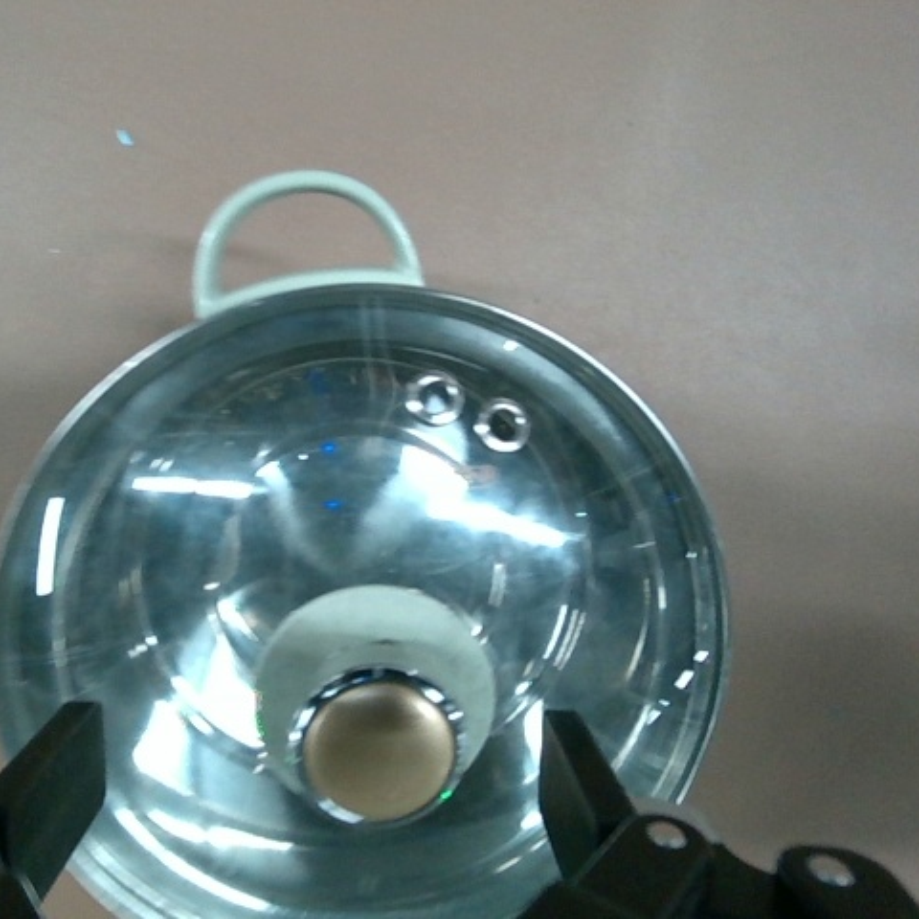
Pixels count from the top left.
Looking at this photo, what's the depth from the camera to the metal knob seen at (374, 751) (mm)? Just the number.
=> 185
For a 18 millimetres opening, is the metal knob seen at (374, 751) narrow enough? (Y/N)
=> N.
